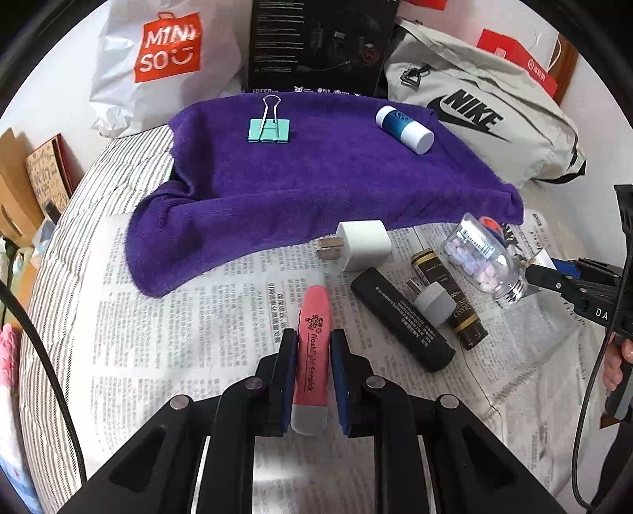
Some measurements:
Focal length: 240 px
From the black tube seen at (402, 318) to the pink tube seen at (313, 348) it is 5.8 cm.
The white charger seen at (363, 245) is at a depth of 14.2 cm.
Of the grey Nike bag seen at (475, 115) and the dark gold-trimmed tube seen at (464, 312), the one nearer the lens is the dark gold-trimmed tube.
The range from the camera to the black tube seen at (402, 318) is 13.5 cm.
From the look of it, the surface at (120, 347) is 11.1 cm from the camera.
Between the blue-and-white bottle seen at (404, 129) and the newspaper seen at (190, 328), the more distant from the lens is the blue-and-white bottle.
